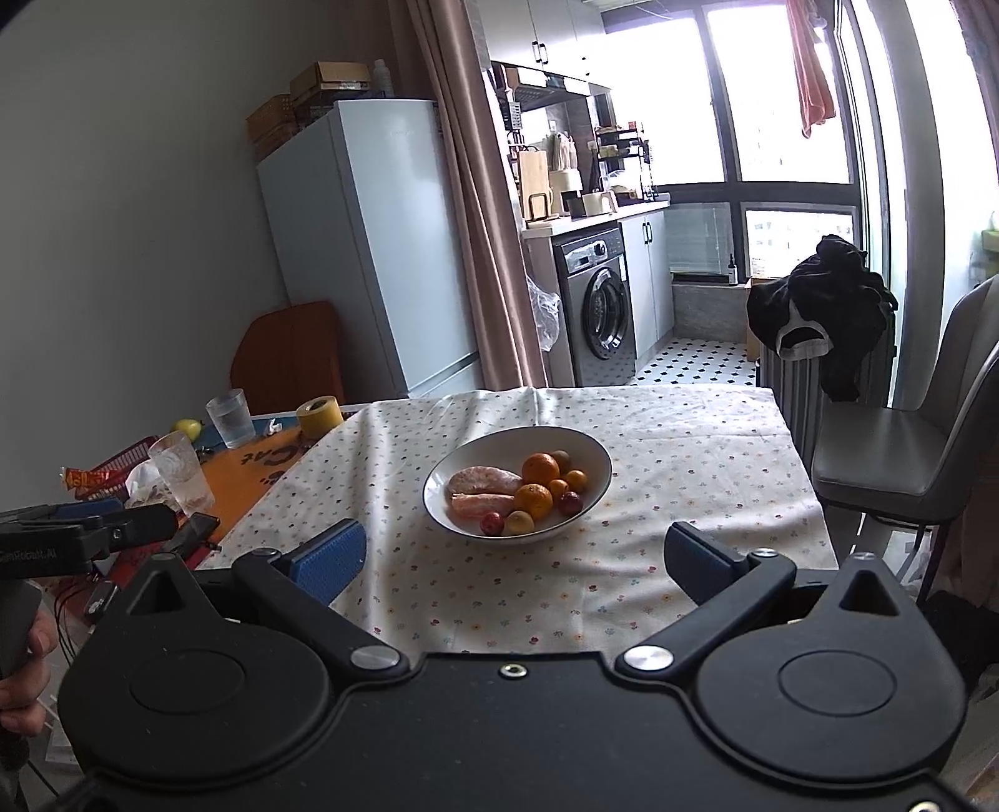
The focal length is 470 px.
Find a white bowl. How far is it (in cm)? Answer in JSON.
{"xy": [504, 449], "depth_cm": 57.7}
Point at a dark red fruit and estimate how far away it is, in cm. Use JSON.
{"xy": [570, 503], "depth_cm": 46.2}
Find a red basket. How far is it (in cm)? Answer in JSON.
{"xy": [133, 455], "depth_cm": 72.0}
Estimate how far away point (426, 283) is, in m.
1.34
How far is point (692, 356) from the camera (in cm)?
257.8
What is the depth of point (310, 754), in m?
0.04
